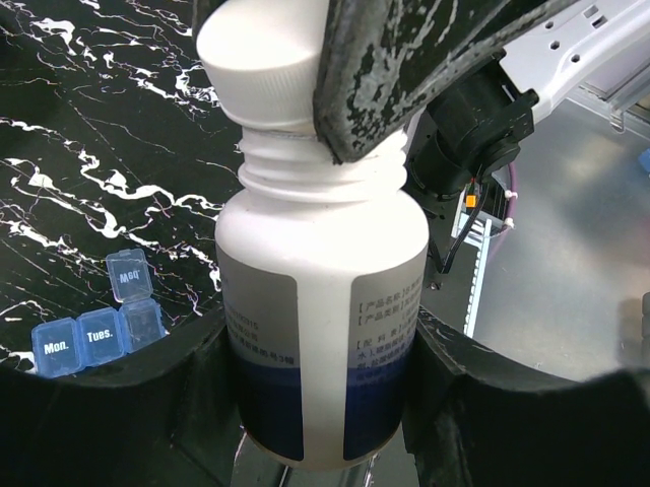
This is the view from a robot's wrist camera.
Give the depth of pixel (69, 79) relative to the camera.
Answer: roughly 15 in
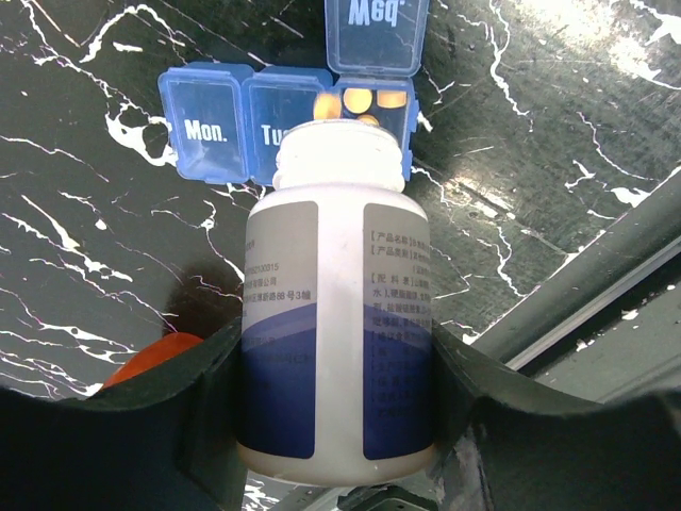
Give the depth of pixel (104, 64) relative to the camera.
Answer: roughly 6 in
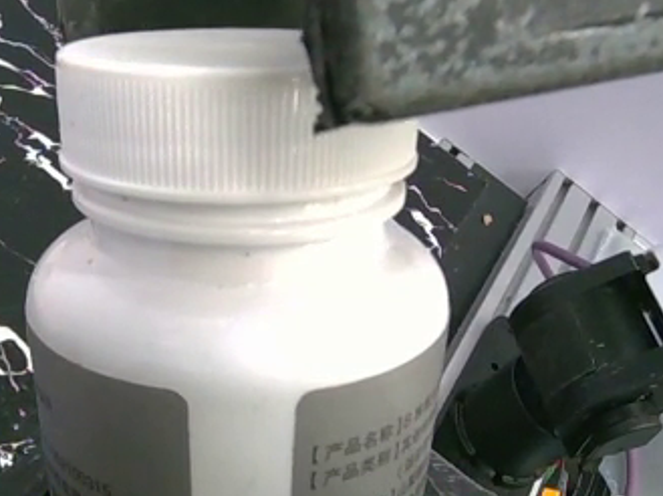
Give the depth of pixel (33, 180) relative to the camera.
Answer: roughly 18 in
